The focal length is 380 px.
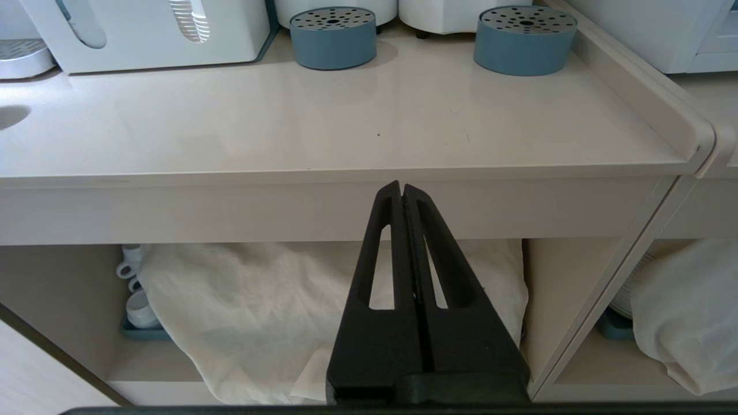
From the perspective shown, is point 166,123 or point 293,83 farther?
point 293,83

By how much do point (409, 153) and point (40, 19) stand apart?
51.4cm

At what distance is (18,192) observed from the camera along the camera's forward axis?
1.204 ft

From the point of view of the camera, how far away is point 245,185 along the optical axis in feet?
1.158

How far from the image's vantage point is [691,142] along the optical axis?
12.41 inches

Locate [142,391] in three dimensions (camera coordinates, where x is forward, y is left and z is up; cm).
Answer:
(73.0, 44.9, -35.6)

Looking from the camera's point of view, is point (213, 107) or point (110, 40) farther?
point (110, 40)

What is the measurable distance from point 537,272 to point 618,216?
27.8 centimetres

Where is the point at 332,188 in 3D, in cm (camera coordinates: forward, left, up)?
(35.2, 3.5, 2.1)

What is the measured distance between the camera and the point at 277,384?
0.687 meters

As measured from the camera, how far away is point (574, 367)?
68.3 centimetres

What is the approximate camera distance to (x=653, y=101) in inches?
14.06

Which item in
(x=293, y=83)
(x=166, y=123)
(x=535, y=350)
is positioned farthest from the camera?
(x=535, y=350)

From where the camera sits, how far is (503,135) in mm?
365

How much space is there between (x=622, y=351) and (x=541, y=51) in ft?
1.927

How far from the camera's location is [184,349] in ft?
2.206

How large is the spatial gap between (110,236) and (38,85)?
274 millimetres

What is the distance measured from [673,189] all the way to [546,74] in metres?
0.197

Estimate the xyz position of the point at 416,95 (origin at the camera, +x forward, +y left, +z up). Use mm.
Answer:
(433, -54, 134)

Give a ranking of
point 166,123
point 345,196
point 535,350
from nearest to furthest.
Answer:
point 345,196
point 166,123
point 535,350

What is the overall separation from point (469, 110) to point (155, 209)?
0.343 metres

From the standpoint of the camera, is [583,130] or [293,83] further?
[293,83]

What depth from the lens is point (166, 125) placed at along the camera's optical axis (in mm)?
410
